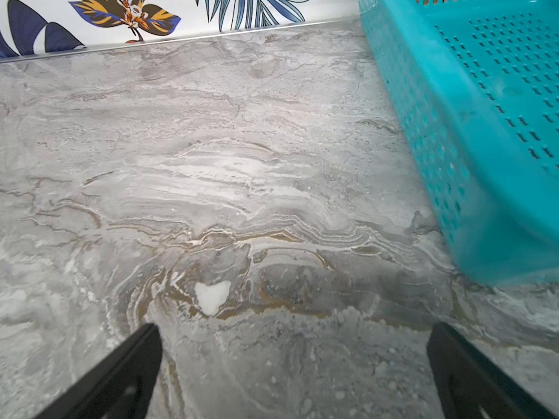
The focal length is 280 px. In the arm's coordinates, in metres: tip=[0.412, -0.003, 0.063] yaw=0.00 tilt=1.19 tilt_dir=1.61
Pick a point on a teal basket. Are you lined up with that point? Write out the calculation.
Teal basket: at (539, 44)
Where the gripper would land if lowered vertically: (309, 370)
Offset right in the picture ≈ 0.226 m
Offset up in the picture ≈ 0.245 m
Picture right, in the arm's axes = (cos(yaw), sin(yaw)) = (cos(0.00), sin(0.00)) = (1.000, 0.000)
Picture up, in the arm's axes = (-sin(yaw), cos(yaw)) = (0.000, 1.000)
Move = offset right × picture right + offset up × picture up = 0.226 × (1.000, 0.000) + 0.245 × (0.000, 1.000) = (0.226, 0.245) m
New position = tip + move = (0.412, -0.003) + (0.226, 0.245) = (0.638, 0.242) m
Length of the move = √(0.226² + 0.245²) = 0.333 m
Lined up (within 0.02 m)? 0.333 ≥ 0.02, so no
